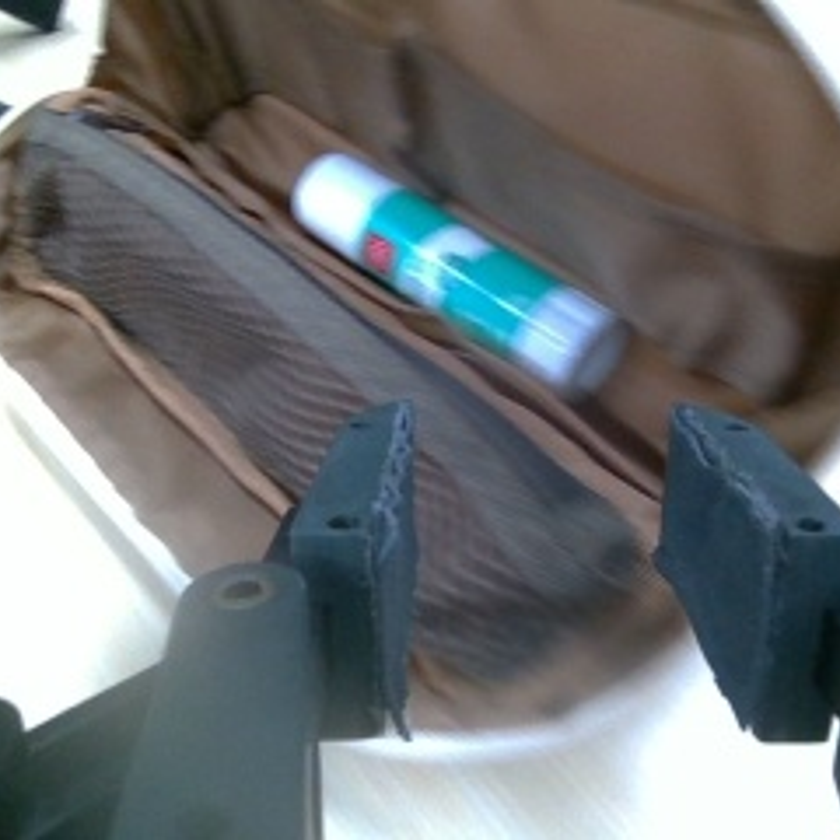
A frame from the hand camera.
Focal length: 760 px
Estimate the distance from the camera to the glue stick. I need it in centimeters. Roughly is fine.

19 centimetres

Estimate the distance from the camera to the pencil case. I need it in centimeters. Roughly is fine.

19 centimetres

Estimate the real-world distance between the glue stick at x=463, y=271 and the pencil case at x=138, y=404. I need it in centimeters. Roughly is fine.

9 centimetres

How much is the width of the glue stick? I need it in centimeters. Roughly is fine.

2 centimetres

